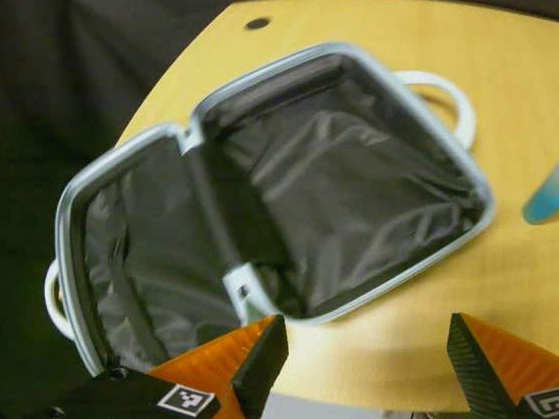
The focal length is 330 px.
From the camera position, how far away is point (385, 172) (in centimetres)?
33.6

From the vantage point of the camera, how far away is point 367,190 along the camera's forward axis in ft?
1.101

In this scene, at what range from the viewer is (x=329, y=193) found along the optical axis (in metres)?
0.349

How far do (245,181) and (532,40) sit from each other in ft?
1.863

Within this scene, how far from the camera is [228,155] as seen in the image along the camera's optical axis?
390 mm

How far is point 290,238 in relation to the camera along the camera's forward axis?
340 mm

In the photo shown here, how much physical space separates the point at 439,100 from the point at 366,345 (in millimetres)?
355

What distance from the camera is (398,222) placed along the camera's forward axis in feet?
1.016

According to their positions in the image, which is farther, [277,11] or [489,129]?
[277,11]

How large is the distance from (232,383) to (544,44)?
2.218ft

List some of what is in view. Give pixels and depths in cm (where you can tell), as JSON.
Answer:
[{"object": "suitcase", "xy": [271, 200], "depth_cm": 36.6}, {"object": "pale handle", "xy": [445, 99]}]

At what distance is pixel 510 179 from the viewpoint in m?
0.293

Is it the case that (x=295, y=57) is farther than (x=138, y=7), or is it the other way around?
(x=138, y=7)

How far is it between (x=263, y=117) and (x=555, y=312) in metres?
0.450

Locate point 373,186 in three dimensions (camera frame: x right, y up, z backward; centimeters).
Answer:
(10.2, 2.8, -33.5)

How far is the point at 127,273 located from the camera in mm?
330

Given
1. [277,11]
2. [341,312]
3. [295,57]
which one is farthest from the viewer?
[277,11]

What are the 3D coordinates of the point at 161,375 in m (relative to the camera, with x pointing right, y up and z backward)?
(-0.044, -0.062, -0.091)
